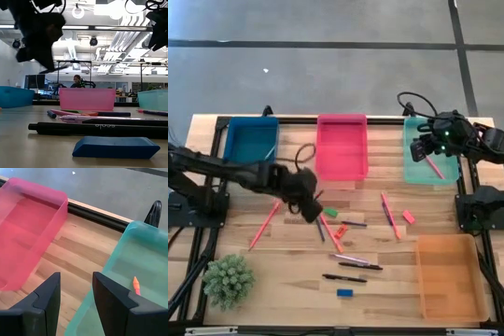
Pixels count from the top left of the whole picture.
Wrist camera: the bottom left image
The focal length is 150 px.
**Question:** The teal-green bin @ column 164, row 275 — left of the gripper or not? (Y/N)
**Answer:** N.

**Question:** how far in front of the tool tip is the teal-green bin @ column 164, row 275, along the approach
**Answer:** Roughly 17.5 centimetres.

